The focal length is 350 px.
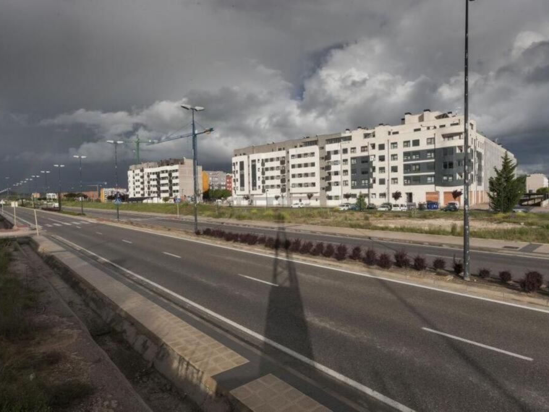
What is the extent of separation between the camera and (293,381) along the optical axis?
18.6 ft

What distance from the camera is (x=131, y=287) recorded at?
11825mm

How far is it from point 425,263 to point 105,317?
11523 mm

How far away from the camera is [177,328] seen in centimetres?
774

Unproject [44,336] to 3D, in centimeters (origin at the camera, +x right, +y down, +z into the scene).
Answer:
(-475, 270, 726)

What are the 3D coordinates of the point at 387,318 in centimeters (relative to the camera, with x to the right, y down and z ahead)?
(272, 271, 855)

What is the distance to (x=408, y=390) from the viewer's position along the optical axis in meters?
5.39

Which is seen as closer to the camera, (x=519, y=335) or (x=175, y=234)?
(x=519, y=335)

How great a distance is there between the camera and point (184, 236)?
2707 cm

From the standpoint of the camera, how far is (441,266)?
43.3ft

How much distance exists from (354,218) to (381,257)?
2737cm

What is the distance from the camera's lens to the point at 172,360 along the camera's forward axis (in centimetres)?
637

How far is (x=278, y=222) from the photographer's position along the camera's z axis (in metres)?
39.8

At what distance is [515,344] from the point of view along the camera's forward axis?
6.96 metres

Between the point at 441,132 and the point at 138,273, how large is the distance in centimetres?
7612

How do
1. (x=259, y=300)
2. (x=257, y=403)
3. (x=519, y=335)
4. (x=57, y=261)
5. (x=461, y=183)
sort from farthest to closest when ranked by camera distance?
(x=461, y=183) → (x=57, y=261) → (x=259, y=300) → (x=519, y=335) → (x=257, y=403)

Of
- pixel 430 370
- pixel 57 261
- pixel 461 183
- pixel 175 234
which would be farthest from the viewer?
pixel 461 183

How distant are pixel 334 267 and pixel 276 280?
3.23m

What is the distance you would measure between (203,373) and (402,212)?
47.3 metres

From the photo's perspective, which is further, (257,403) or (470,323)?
(470,323)

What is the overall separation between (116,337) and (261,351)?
3.59m

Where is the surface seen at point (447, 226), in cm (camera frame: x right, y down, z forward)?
(1587, 186, 3258)

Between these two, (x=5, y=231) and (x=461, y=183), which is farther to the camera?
(x=461, y=183)
